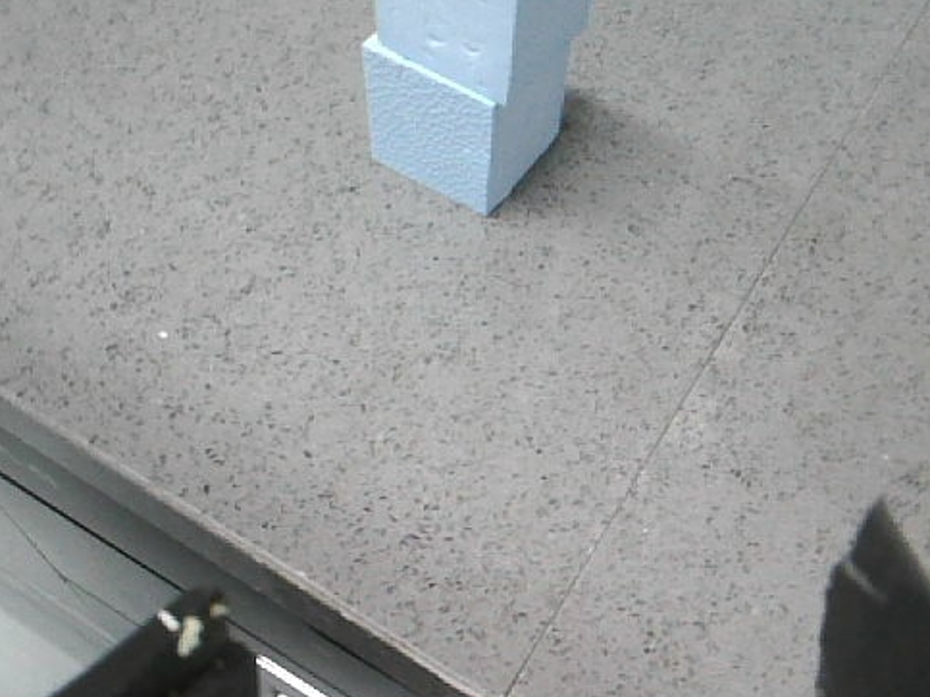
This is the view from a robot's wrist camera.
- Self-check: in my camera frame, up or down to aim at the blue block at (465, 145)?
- up
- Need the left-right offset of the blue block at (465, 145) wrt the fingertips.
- left: 24 mm
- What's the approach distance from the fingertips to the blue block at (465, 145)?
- 285 mm
